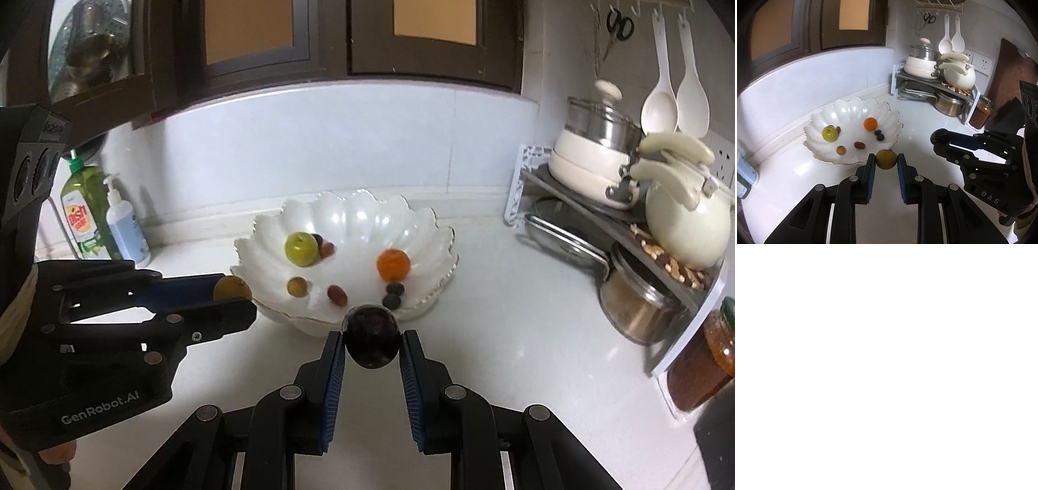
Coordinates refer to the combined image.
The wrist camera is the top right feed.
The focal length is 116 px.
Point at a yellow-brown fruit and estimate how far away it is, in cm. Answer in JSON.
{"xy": [886, 159], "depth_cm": 11.2}
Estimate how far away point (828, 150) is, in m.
0.29
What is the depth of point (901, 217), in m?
0.18
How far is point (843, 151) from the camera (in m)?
0.29
